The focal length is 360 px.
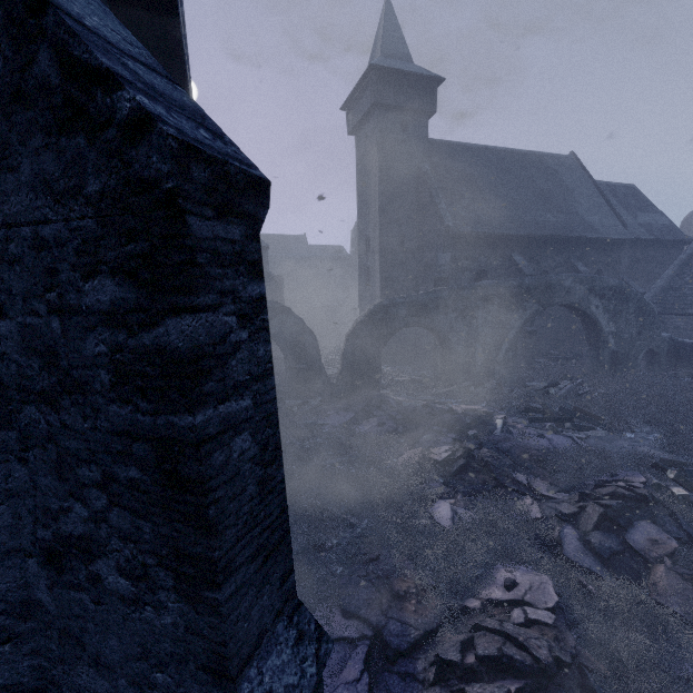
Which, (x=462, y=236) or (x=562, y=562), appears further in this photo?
(x=462, y=236)

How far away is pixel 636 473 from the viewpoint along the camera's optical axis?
737 cm

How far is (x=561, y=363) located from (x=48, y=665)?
22.0 meters

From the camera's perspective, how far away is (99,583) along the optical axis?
2.01 m

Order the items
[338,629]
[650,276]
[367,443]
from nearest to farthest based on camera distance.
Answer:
[338,629] → [367,443] → [650,276]

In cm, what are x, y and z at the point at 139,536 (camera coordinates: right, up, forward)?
(-108, -99, 186)

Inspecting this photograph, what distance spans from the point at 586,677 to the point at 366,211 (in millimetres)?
20522

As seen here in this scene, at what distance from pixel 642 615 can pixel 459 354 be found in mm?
10658

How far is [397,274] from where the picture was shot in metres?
19.9

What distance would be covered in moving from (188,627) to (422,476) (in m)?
6.73

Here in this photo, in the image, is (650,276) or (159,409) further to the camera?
(650,276)

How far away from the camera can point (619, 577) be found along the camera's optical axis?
502cm

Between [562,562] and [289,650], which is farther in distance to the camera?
[562,562]

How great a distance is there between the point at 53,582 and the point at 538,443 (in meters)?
10.1

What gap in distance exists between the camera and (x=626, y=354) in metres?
16.6

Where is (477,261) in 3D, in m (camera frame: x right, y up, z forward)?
(6.91, 4.45, 18.70)

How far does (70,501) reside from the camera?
78.5 inches

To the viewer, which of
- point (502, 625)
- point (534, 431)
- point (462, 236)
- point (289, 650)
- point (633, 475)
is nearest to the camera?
point (289, 650)

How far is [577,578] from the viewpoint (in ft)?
16.1

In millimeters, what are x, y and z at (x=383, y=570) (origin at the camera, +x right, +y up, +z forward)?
(543, -3288, 5211)

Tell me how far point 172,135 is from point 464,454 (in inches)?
322

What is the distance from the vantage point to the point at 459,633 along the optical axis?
407 centimetres

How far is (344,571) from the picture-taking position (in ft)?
17.7
